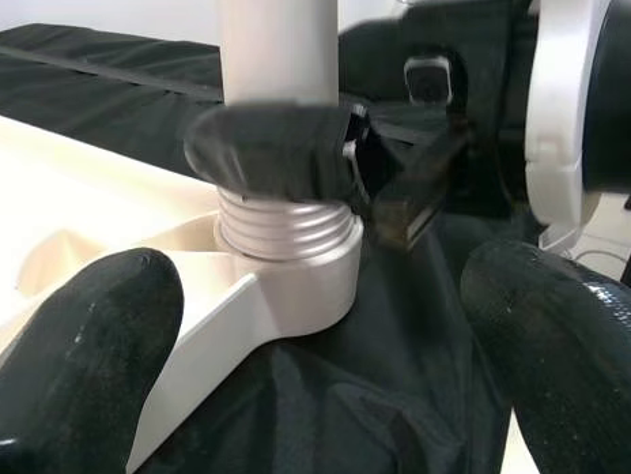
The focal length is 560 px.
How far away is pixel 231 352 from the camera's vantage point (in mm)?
171

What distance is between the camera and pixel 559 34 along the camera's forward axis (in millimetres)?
113

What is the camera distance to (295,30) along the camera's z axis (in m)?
0.143

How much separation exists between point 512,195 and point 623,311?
0.068m

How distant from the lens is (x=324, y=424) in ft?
0.530

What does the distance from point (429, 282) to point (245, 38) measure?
0.113 m

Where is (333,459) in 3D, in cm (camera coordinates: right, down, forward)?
(0.5, 6.1, 15.2)

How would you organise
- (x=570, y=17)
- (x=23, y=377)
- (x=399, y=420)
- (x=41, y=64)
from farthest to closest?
(x=41, y=64) → (x=399, y=420) → (x=570, y=17) → (x=23, y=377)

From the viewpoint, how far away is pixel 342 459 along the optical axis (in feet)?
0.498

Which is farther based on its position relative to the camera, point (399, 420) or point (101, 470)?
point (399, 420)

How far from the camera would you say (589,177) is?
122 millimetres

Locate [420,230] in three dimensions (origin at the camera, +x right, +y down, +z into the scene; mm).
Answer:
(25, -1, 133)

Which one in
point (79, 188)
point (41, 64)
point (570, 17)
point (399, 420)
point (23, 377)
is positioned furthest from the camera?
point (41, 64)

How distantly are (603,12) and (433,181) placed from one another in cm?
4.8

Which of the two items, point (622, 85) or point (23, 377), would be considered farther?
point (622, 85)

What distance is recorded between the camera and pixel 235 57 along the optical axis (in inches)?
5.93

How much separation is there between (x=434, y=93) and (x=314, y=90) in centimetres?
3.2

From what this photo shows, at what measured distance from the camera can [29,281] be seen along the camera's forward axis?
184mm

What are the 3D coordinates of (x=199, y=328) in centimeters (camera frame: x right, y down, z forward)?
(-3.3, 2.6, 15.2)

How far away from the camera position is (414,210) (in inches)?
4.88

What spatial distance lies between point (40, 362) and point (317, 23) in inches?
4.49

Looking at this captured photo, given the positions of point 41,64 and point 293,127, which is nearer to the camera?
point 293,127

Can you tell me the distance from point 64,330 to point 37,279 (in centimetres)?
13.7
